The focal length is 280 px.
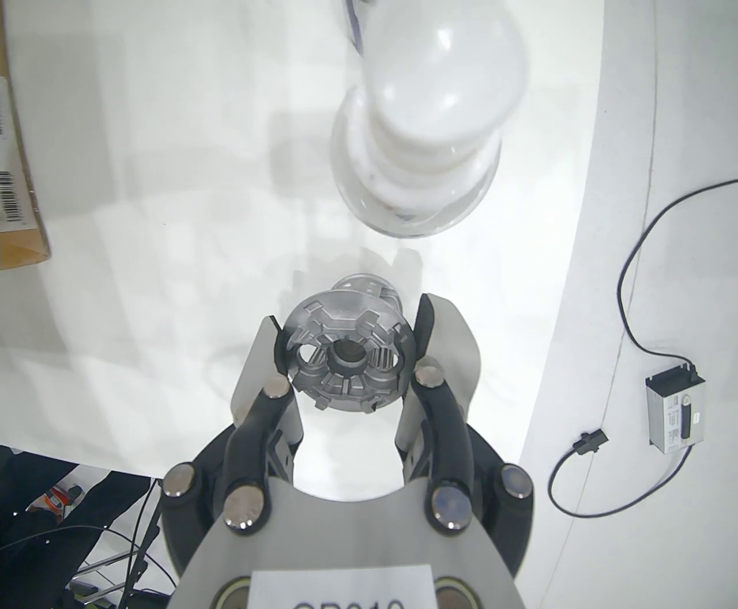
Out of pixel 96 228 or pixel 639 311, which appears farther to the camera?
pixel 639 311

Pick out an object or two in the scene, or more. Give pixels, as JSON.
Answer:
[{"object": "white cap", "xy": [426, 138]}, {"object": "grey power box", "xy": [674, 412]}]

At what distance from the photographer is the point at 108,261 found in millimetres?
195

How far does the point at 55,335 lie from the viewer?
0.228m

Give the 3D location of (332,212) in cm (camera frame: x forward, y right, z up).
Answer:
(16.3, -1.3, 5.4)

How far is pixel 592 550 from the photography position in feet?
3.087

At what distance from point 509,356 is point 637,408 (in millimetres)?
951

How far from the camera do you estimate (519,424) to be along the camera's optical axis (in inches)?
7.86

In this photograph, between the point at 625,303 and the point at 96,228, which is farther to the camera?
the point at 625,303

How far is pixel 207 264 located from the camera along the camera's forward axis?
186 mm

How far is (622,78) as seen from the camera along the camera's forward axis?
1.725ft

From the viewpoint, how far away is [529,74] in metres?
0.126

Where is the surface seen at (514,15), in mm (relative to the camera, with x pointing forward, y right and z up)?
(118, 78, 140)

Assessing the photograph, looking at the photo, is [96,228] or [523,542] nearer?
[523,542]

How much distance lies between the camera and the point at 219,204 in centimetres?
17.0

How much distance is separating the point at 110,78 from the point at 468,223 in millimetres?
225

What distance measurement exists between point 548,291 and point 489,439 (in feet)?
0.391
